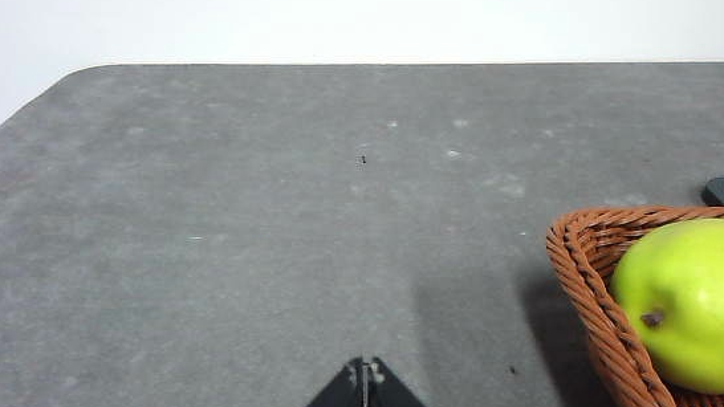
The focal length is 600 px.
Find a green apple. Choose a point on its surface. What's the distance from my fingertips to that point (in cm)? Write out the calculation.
Where the fingertips would meet: pixel (365, 378), depth ~ 13.3 cm
Green apple: pixel (699, 302), depth ~ 22.9 cm
Forward = object depth - fingertip depth = 22.9 - 13.3 = 9.6 cm
Right of the fingertips ~ 12.7 cm
Down from the fingertips ~ -0.9 cm
Straight-line distance = sqrt(forward**2 + right**2 + down**2) = sqrt(9.6**2 + 12.7**2 + (-0.9)**2) = 15.9 cm
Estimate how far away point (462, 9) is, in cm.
70.1
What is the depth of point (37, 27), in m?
0.69
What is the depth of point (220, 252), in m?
0.39
